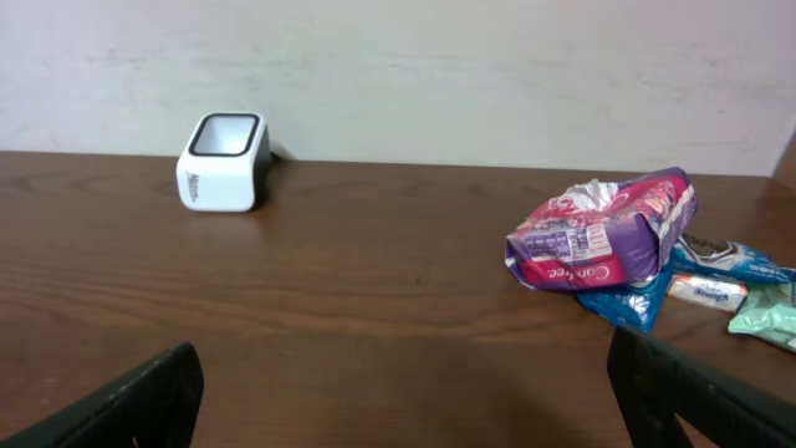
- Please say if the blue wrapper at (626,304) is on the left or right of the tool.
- Right
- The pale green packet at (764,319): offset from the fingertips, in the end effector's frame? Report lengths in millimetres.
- Right 288 mm, then down 128 mm, then forward 184 mm
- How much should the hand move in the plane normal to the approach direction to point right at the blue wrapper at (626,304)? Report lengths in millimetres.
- Right 188 mm, then down 126 mm
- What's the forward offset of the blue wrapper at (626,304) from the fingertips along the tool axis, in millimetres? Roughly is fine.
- 200 mm
